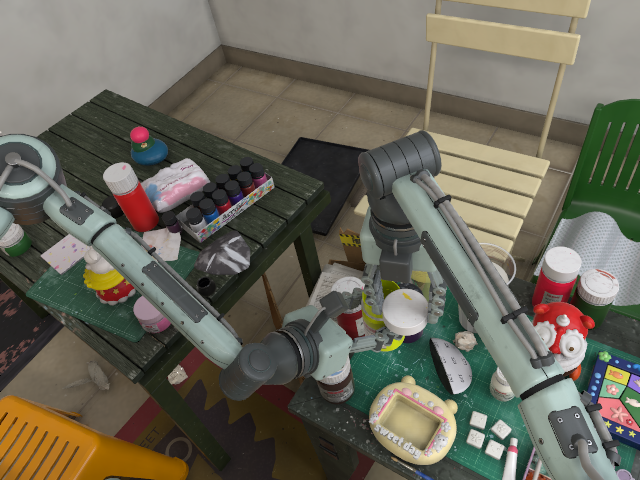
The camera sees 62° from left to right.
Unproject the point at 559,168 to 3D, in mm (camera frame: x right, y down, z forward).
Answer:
(798, -238, 1779)

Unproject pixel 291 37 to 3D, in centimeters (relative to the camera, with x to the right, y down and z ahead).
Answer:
(-11.7, -83.1, 219.0)

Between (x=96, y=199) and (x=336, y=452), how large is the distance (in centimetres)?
77.7

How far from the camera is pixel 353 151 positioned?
1.972 metres

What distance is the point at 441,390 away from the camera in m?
0.912

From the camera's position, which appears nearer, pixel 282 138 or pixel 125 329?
pixel 125 329

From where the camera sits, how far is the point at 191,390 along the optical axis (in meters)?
1.442

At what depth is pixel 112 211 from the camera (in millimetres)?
1170

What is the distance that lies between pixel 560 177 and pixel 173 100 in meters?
1.574

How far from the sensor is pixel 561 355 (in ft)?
2.668

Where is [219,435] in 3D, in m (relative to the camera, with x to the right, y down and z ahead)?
(-0.254, 0.495, 1.351)

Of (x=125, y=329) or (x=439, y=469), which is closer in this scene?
(x=439, y=469)

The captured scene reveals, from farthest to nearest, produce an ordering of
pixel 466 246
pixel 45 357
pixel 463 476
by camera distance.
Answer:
pixel 45 357
pixel 463 476
pixel 466 246

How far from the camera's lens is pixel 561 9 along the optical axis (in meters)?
1.031

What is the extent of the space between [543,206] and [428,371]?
968 millimetres

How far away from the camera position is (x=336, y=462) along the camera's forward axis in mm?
1046

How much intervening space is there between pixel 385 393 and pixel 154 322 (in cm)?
42.0

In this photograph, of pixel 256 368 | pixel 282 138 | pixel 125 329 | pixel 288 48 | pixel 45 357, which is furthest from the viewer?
pixel 288 48

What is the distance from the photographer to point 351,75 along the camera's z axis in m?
2.151

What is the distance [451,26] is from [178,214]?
2.336 ft

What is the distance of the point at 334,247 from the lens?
5.567 ft

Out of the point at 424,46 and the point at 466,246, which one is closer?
the point at 466,246
